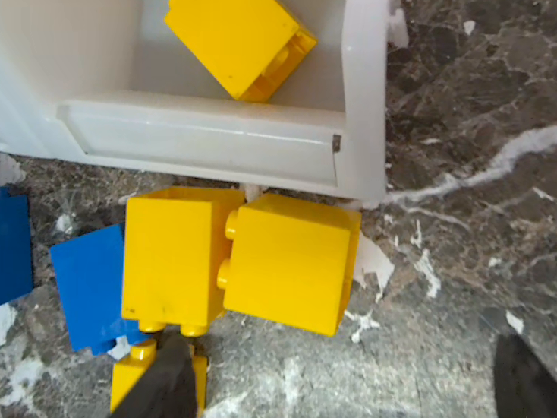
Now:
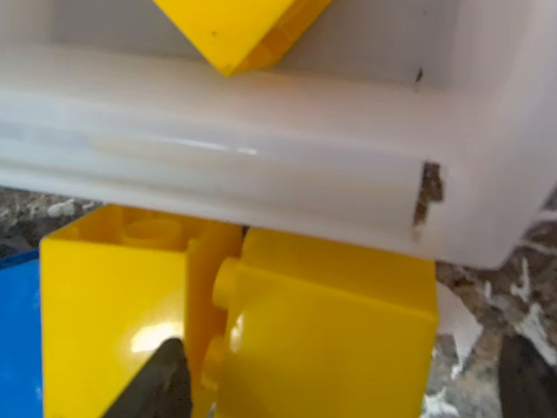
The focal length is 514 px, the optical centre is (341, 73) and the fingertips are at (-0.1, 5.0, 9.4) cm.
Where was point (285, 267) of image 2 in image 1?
[266, 209]
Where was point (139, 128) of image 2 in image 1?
[191, 123]
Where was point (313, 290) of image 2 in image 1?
[281, 220]
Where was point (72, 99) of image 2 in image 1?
[156, 109]
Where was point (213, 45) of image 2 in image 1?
[230, 83]
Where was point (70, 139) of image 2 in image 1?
[149, 136]
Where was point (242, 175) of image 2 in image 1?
[243, 151]
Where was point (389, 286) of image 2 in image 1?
[325, 218]
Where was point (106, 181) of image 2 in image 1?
[167, 161]
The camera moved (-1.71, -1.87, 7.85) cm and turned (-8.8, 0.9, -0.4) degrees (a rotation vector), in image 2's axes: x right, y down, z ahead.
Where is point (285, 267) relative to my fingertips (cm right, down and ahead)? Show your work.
Match in image 1: (266, 209)
Lens distortion: small
Corrected for the turn = (266, 209) rotated by (8.8, -0.9, 0.4) degrees = (259, 127)
Shift in y = 127 − 267 = -140 px
Pixels from centre = 127 − 73 = 54 px
Depth = (focal length × move down − pixels from centre × move ahead) / shift = (514 × (-1.87) − 54 × 7.85) / (-140) = (-961.18 − 423.9) / (-140) = -1385.08 / (-140) = 9.9 cm
Right of the camera ≈ -1.1 cm
Down from the camera ≈ 3.5 cm
From the fingertips = (right, down, depth) − fingertips = (-1.1, 3.5, 9.9) − (-0.1, 5.0, 9.4) = (-1.0, -1.5, 0.5) cm
Between the fingers? maybe
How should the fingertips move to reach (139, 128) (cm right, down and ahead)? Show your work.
Match in image 1: (191, 123)
Lens distortion: small
Corrected for the turn = (191, 123) rotated by (8.8, -0.9, 0.4) degrees = (183, 43)
Shift in y = 43 − 128 = -85 px
Pixels from centre = 43 − 73 = -30 px
Depth = (focal length × move down − pixels from centre × move ahead) / shift = (514 × (-1.87) − (-30) × 7.85) / (-85) = (-961.18 − (-235.5)) / (-85) = -725.68 / (-85) = 8.5 cm
Right of the camera = (x − centre x) × depth / focal length = (139 − 341) × 8.5 / 514 = -3.3 cm
Down from the camera = (y − centre y) × depth / focal length = (128 − 73) × 8.5 / 514 = 0.9 cm
From the fingertips = (right, down, depth) − fingertips = (-3.3, 0.9, 8.5) − (-0.1, 5.0, 9.4) = (-3.2, -4.1, -0.9) cm
Between the fingers? no
